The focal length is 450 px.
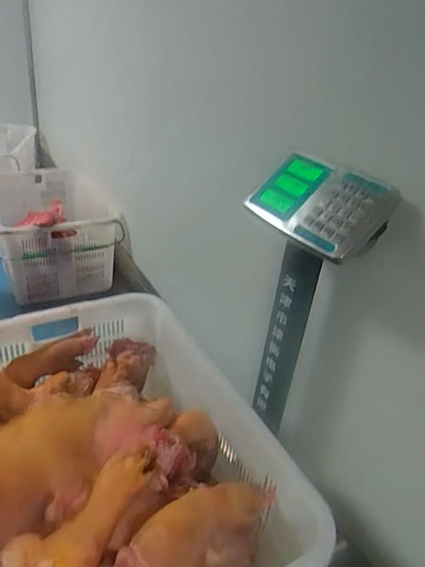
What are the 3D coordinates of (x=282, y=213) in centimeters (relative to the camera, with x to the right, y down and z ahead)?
(11.6, -11.5, 74.0)

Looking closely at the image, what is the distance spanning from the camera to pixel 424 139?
78.2 centimetres

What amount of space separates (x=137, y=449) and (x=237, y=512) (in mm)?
168

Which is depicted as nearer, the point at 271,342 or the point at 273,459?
the point at 273,459

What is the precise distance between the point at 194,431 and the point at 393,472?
359 millimetres

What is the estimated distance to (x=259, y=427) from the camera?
76.4 cm

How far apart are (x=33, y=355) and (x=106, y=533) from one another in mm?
489

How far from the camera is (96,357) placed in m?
1.069

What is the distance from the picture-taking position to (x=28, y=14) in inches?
73.62

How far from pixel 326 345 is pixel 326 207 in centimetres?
26.8

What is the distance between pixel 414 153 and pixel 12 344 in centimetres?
88.2

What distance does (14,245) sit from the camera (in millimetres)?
1660

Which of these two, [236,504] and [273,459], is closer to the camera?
[236,504]

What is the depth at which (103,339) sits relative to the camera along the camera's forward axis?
105.8 centimetres

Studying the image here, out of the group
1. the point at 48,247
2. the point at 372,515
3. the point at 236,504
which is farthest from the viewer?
the point at 48,247

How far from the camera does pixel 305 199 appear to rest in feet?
2.435

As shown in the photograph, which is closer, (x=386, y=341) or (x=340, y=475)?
(x=386, y=341)

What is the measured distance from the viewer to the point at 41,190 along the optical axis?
88.84 inches

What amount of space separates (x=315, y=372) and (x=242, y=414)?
16.5 centimetres

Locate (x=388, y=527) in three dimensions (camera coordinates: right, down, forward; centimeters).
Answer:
(30.9, 42.7, 78.8)

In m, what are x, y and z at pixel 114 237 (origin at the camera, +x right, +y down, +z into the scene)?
(-0.402, -0.189, 1.837)

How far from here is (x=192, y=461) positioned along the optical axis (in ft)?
2.371

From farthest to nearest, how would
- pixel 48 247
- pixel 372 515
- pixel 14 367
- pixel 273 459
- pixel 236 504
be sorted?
pixel 48 247, pixel 14 367, pixel 372 515, pixel 273 459, pixel 236 504
